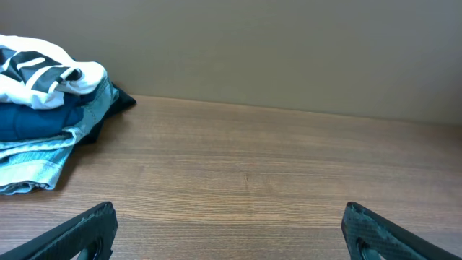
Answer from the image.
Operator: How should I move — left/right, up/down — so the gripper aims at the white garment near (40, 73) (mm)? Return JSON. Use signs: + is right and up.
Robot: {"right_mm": -262, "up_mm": 3}
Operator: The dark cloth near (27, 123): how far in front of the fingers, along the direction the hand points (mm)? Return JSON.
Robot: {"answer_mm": 212}
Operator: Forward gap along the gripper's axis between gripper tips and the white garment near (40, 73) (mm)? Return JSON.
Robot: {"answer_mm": 249}
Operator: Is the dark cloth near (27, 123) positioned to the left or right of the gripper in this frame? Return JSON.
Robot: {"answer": "left"}
